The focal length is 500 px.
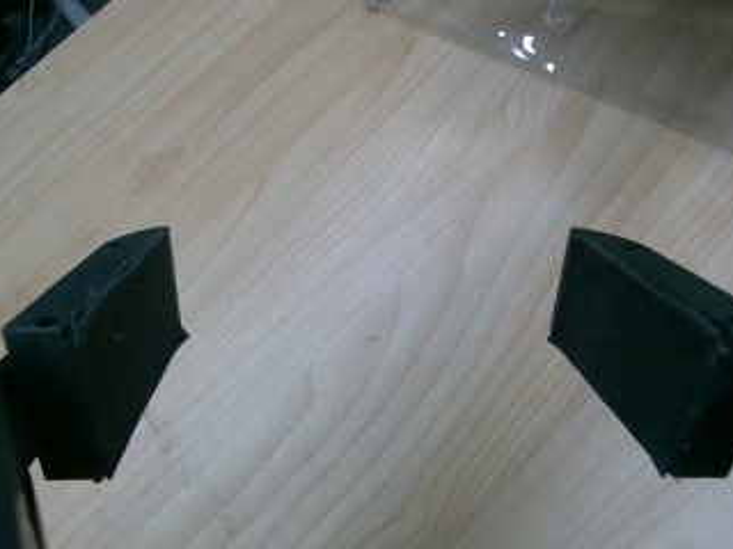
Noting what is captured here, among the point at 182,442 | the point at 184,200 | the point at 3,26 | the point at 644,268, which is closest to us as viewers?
the point at 644,268

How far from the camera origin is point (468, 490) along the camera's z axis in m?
0.18

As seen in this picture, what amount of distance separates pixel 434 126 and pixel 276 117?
0.09m

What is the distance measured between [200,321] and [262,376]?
1.73 inches

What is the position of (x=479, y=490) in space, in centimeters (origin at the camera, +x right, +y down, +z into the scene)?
(3.9, 7.6, 17.5)

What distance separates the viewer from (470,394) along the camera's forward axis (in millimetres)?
189

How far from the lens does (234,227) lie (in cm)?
24.8

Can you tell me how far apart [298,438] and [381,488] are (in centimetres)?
3.8

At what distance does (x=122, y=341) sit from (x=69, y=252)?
9.15 inches

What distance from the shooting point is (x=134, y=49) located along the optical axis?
0.34 meters

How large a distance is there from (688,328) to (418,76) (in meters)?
0.22

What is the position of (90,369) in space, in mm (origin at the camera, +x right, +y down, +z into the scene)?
(-39, 13, 67)

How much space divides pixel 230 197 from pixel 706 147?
0.707ft

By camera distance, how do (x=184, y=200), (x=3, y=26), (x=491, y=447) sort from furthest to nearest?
(x=3, y=26) > (x=184, y=200) > (x=491, y=447)

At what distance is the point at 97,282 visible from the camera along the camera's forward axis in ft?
0.24

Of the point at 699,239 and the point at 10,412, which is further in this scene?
the point at 699,239

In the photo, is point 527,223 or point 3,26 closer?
point 527,223

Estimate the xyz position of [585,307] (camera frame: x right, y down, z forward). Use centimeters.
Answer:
(4.1, 0.6, 9.6)

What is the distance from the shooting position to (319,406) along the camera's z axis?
200mm

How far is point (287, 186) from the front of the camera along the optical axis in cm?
25.1

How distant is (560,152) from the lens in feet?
0.73

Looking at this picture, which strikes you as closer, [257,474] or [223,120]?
[257,474]

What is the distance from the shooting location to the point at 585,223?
0.681ft
